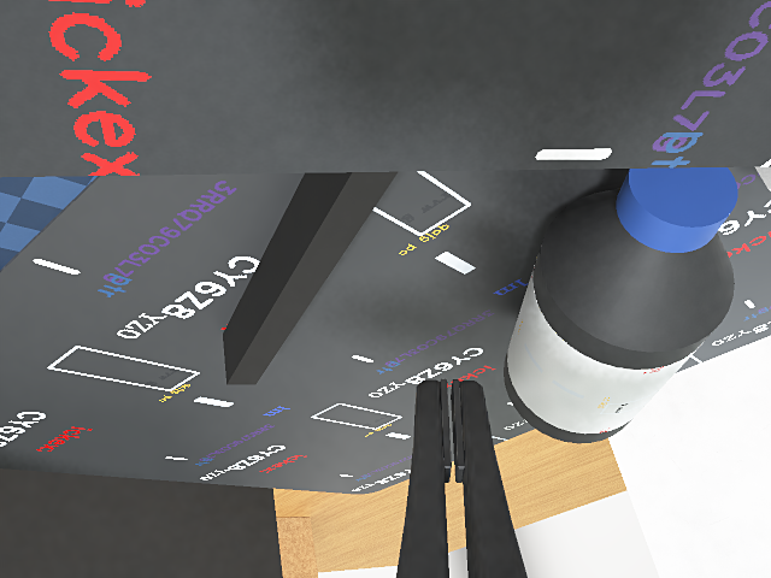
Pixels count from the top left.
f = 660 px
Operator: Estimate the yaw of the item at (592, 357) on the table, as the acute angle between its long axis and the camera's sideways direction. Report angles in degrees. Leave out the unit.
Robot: 88
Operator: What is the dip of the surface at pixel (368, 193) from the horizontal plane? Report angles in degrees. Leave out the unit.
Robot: 0
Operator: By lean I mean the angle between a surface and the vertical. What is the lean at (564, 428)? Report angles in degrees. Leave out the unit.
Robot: 59
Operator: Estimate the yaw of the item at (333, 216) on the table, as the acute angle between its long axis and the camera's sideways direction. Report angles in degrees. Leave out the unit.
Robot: 65
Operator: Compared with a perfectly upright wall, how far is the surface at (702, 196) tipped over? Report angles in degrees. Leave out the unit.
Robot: 0
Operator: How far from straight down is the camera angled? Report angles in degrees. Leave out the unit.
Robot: 61
